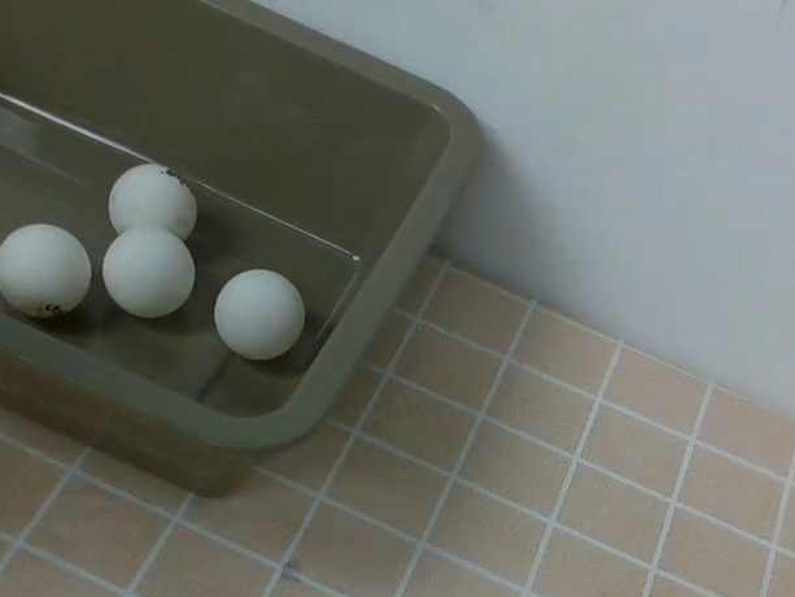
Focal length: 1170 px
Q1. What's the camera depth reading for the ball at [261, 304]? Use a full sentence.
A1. In this image, the depth of the ball at [261, 304] is roughly 20.3 inches.

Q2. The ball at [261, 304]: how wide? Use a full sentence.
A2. To fit around the ball at [261, 304], the fingers should spread 1.5 inches.

